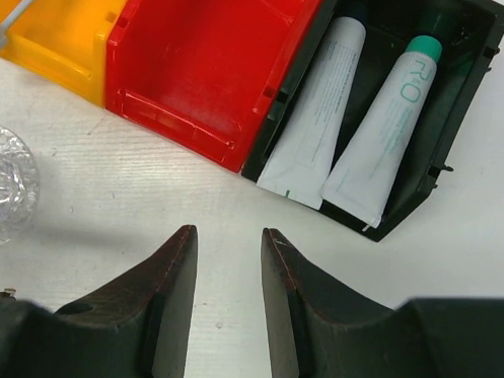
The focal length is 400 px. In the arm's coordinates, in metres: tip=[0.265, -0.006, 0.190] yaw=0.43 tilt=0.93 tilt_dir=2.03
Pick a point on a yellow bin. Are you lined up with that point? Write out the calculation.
Yellow bin: pixel (58, 40)
Spot straight below the gripper: (238, 222)
Offset right in the image ≈ -0.161 m
Offset up in the image ≈ 0.161 m
Image right, in the arm's axes = (cos(yaw), sin(yaw)) = (cos(0.43), sin(0.43)) = (0.909, 0.417)
Image up, in the arm's axes = (-sin(yaw), cos(yaw)) = (-0.417, 0.909)
Move = offset right · image right + offset up · image up = -0.161 · (0.909, 0.417) + 0.161 · (-0.417, 0.909) = (-0.213, 0.079) m
New position = tip + move = (0.265, -0.006) + (-0.213, 0.079) = (0.052, 0.073) m
Length of the move = √((-0.213)² + 0.079²) = 0.227 m
Lined up (within 0.02 m)? 0.227 ≥ 0.02, so no
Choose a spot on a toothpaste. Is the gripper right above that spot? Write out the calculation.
Toothpaste: pixel (357, 186)
Spot straight below the gripper: (238, 222)
Offset right in the image ≈ 0.089 m
Offset up in the image ≈ 0.029 m
Image right, in the arm's axes = (cos(yaw), sin(yaw)) = (cos(0.43), sin(0.43)) = (0.909, 0.417)
Image up, in the arm's axes = (-sin(yaw), cos(yaw)) = (-0.417, 0.909)
Move = offset right · image right + offset up · image up = 0.089 · (0.909, 0.417) + 0.029 · (-0.417, 0.909) = (0.069, 0.063) m
New position = tip + move = (0.265, -0.006) + (0.069, 0.063) = (0.334, 0.057) m
Length of the move = √(0.069² + 0.063²) = 0.093 m
Lined up (within 0.02 m)? 0.093 ≥ 0.02, so no
